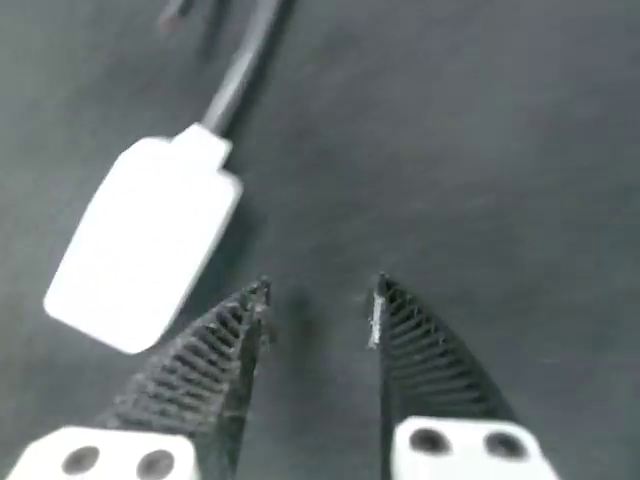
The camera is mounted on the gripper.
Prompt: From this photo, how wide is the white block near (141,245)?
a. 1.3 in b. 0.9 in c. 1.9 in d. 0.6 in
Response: a

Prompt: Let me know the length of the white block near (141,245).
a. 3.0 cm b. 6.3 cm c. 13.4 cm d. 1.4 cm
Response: b

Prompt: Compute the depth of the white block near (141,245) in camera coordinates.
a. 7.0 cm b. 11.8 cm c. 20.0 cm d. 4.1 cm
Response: b

